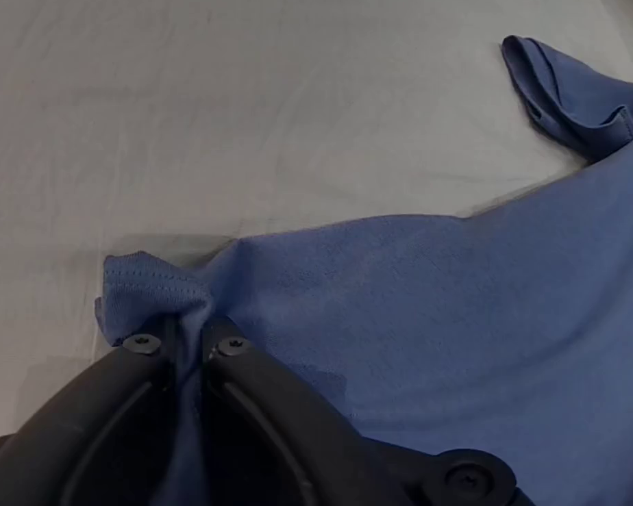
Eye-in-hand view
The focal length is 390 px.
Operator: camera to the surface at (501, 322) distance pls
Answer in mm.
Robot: 143 mm
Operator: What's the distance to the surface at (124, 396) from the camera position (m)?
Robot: 0.070 m
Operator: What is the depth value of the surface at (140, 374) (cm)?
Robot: 7.7 cm
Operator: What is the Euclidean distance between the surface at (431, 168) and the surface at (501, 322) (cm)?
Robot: 6.5 cm
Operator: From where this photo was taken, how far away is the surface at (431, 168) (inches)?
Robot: 6.0 in
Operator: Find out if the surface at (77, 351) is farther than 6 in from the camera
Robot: nope
